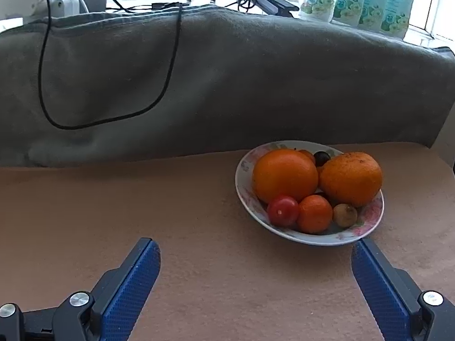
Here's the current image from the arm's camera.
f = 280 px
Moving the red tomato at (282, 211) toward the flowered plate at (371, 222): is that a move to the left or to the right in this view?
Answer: Right.
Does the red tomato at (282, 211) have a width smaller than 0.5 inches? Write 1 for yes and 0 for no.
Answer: 0
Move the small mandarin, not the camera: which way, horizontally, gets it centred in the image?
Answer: Left.
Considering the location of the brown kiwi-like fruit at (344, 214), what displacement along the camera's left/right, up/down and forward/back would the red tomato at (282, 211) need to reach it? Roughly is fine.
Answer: Right 3 inches, down 0 inches, forward 1 inch.
